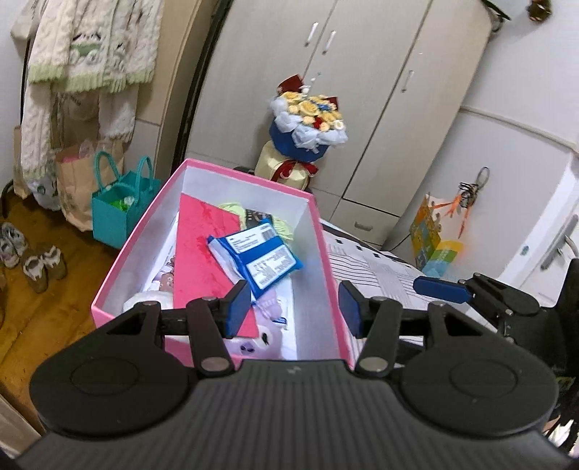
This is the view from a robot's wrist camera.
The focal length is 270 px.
Q1. I'm wondering how far the red card at pixel 203,253 is from the blue wipes pack at pixel 254,258. I need it in centimeters. No need to be exact.
A1. 6 cm.

Q2. Tell me how far into the scene the red card at pixel 203,253 sits, measured from the camera. I need it in centimeters. No need to be exact.
A2. 28 cm.

Q3. please estimate depth for the purple plush at pixel 249,341
I need it in centimeters. No need to be exact.
A3. 26 cm.

